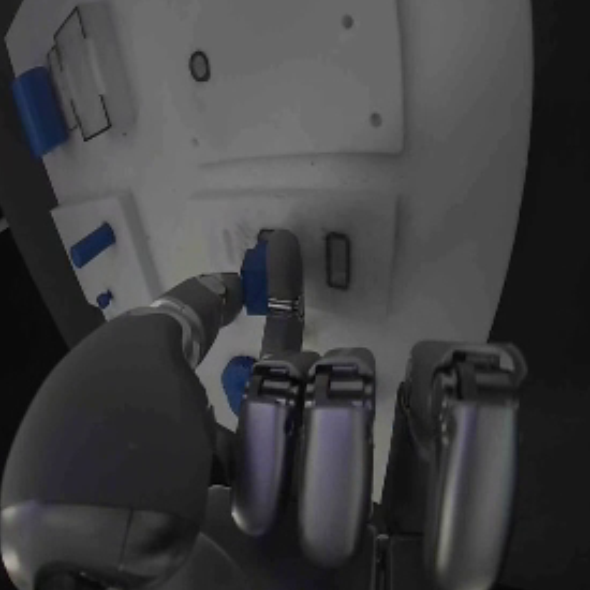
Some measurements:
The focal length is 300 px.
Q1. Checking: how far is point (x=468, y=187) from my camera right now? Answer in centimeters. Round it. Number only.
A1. 11

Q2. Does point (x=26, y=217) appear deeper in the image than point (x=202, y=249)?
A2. Yep.

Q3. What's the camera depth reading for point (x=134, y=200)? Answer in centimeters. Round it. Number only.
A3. 20

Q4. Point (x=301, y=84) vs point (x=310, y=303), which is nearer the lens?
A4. point (x=301, y=84)

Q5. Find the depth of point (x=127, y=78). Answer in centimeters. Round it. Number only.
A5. 15

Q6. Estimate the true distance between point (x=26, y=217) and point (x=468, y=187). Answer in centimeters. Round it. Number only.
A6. 53

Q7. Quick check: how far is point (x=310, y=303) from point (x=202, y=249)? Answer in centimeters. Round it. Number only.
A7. 8

